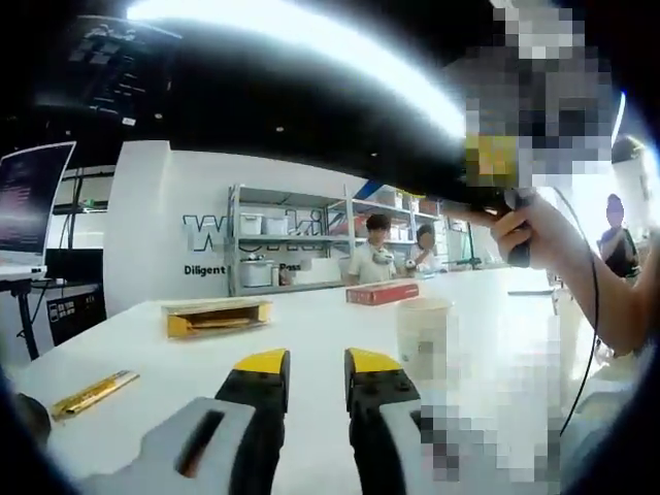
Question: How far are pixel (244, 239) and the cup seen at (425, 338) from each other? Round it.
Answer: 2.2 meters

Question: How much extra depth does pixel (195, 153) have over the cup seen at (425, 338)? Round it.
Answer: 2.2 meters

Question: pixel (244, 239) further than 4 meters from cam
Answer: no

